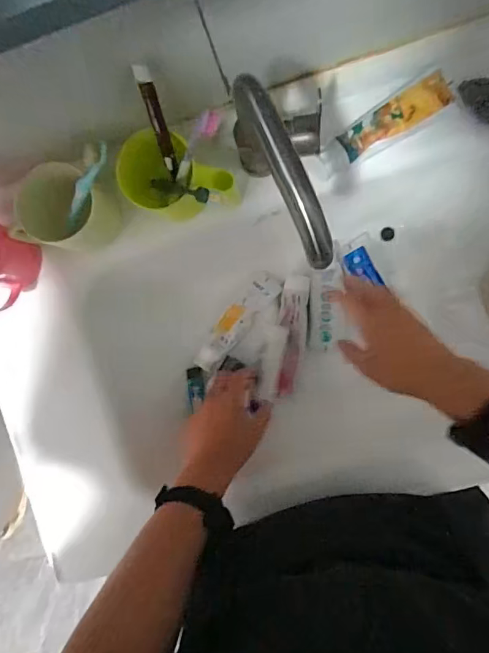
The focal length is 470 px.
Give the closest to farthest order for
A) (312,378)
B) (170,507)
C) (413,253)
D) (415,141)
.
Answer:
1. (170,507)
2. (415,141)
3. (413,253)
4. (312,378)

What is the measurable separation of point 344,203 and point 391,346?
0.27 metres

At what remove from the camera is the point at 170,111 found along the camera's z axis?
0.54 m

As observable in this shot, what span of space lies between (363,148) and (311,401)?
416 mm

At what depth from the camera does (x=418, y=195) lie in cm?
61.2

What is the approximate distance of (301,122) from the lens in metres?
0.50

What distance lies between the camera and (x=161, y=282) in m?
0.67

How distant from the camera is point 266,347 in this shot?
0.66 metres

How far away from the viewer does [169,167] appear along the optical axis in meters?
0.50

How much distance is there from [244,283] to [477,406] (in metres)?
0.38

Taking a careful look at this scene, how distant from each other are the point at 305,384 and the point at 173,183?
41.1cm

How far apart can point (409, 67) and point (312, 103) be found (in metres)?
0.12

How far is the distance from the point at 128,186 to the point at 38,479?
396 millimetres

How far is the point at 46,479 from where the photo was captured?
2.036 ft

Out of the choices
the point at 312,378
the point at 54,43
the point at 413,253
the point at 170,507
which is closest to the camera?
the point at 170,507

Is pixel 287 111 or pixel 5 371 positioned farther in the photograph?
pixel 5 371

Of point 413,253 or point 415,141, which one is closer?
point 415,141

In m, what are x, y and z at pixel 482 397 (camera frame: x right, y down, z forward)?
(0.217, 0.065, 0.419)

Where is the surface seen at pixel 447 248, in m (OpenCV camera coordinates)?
(0.271, -0.104, 0.618)

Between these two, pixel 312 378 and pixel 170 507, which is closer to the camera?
pixel 170 507

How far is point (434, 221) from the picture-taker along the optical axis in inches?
24.19

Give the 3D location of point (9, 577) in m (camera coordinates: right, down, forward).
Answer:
(-0.756, 0.808, 1.520)

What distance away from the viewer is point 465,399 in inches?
16.85
